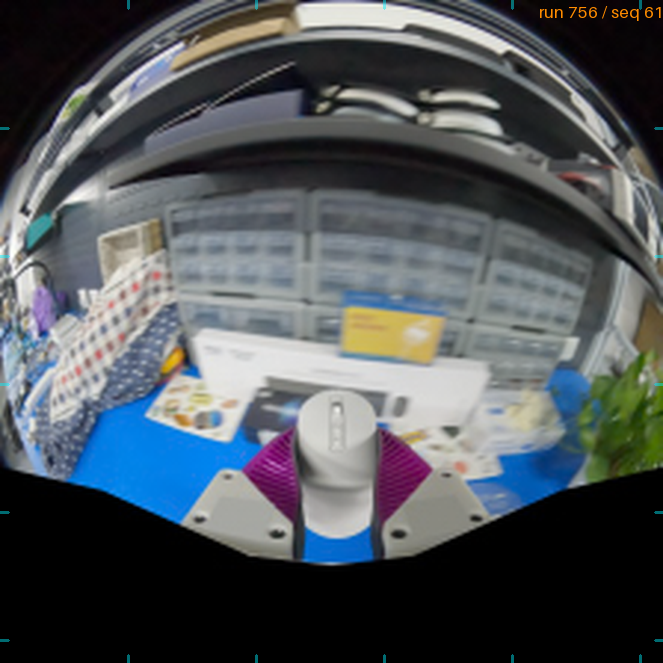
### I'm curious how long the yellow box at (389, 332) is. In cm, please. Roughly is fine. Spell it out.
fourteen centimetres

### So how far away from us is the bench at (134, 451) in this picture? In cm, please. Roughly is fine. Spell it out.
thirty-three centimetres

